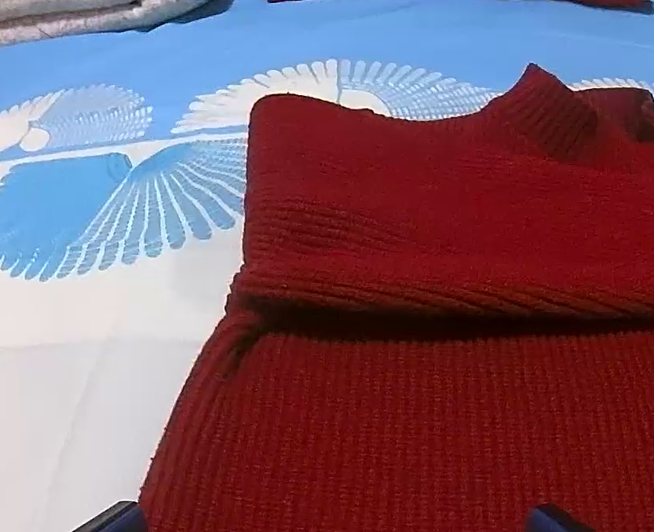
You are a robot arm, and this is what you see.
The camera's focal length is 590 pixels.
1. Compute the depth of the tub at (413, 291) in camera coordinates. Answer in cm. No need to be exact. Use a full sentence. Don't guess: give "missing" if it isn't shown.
missing
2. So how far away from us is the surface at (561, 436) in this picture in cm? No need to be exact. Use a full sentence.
From the lens, the surface at (561, 436) is about 22 centimetres away.
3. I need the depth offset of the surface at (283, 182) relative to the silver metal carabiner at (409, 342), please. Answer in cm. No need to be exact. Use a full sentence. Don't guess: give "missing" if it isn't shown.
missing
